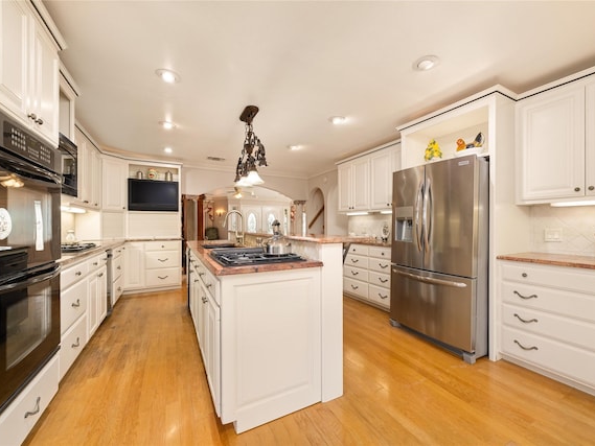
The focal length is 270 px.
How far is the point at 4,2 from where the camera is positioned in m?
1.30

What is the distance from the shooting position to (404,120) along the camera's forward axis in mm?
3131

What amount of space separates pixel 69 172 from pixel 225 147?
83.0 inches

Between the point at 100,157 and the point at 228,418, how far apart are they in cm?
452

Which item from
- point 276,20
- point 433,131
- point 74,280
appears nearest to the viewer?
point 276,20

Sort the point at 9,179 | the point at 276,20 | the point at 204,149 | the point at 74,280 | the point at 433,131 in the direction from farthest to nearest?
the point at 204,149 > the point at 433,131 > the point at 74,280 > the point at 276,20 > the point at 9,179

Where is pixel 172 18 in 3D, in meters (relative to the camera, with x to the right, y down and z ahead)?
(-0.74, -1.22, 1.62)

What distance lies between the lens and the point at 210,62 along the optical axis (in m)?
2.05

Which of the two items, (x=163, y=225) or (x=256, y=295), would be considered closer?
(x=256, y=295)

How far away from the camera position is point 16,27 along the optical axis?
139 centimetres

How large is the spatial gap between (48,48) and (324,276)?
7.37ft

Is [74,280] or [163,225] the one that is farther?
[163,225]

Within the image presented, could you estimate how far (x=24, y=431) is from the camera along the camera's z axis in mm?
1400

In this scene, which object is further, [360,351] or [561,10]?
[360,351]

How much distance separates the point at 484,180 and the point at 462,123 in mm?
835

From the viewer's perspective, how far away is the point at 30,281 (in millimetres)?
1465

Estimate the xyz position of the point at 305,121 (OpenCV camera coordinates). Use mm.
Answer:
(109, -1226, 3239)

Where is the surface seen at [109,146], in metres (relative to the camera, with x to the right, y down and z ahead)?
(-2.97, -1.21, 4.39)

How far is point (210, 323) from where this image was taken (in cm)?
174

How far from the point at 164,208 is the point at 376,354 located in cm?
432

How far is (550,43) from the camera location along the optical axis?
1748 millimetres

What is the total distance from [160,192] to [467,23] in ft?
16.1

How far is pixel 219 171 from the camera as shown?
5626mm
